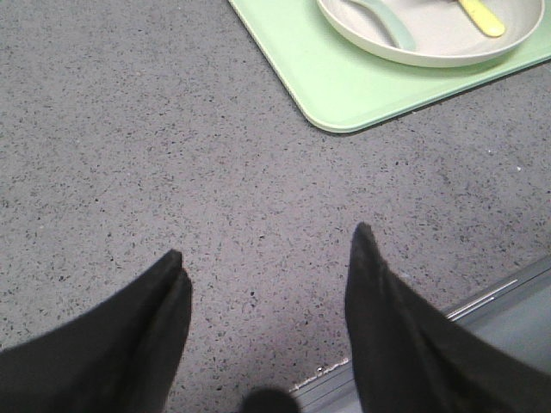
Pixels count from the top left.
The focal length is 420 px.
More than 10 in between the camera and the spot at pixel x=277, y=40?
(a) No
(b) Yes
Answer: (b) Yes
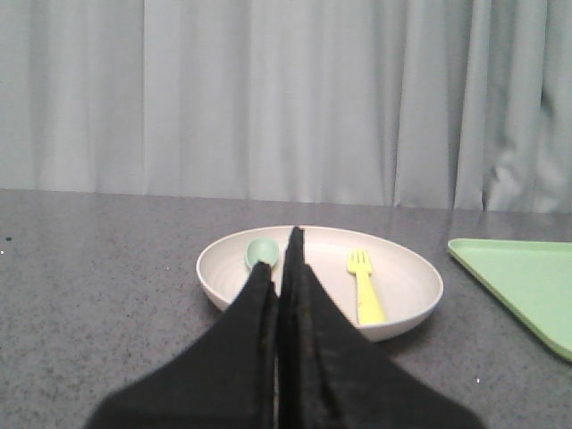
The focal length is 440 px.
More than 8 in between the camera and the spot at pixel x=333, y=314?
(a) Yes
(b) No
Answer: (b) No
